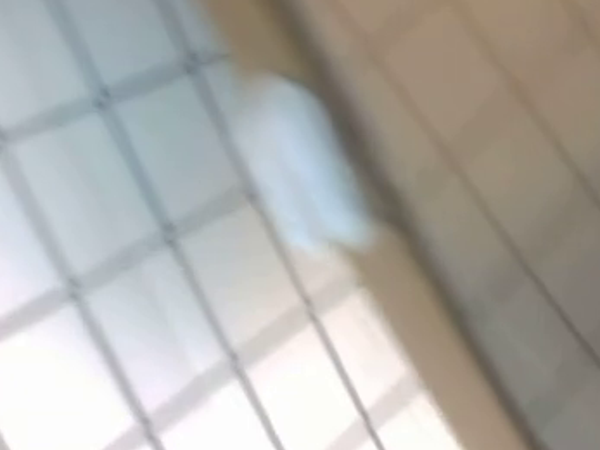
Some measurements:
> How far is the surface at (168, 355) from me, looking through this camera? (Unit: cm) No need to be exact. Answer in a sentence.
Seen from the camera, the surface at (168, 355) lies at a depth of 33 centimeters.
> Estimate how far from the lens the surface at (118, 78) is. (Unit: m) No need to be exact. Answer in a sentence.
Relative to the camera, the surface at (118, 78) sits at a depth of 0.34 meters.
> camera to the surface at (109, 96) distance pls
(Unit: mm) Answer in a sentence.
From where the picture was taken, the surface at (109, 96) is about 336 millimeters away.
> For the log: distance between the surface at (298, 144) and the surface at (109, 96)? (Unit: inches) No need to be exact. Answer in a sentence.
The surface at (298, 144) and the surface at (109, 96) sit about 6 inches from each other.
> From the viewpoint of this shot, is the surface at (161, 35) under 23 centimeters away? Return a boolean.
False
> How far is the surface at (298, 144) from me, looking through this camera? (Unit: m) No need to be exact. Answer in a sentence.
The surface at (298, 144) appears at a camera distance of 0.21 meters.
